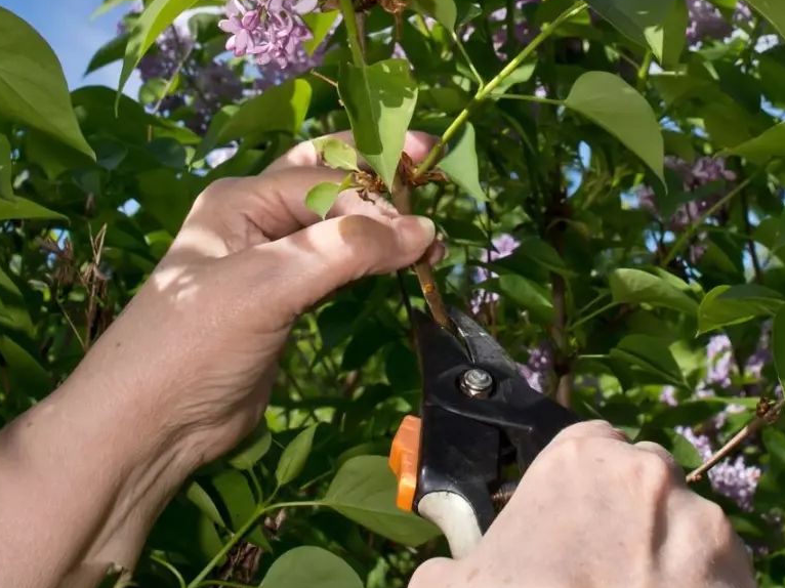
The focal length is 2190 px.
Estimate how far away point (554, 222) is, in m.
1.127
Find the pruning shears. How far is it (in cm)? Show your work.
Position in the image: (467, 431)
Edge pixels: (457, 555), (478, 323)
Apparent size = √((478 − 457)² + (555 − 323)²) = 233 px
Actual size ≈ 9.2 cm
Depth = focal length × actual size / apparent size = 2190 × 9.2 / 233 = 86.5 cm
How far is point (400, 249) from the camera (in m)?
0.835
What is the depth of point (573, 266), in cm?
111.7
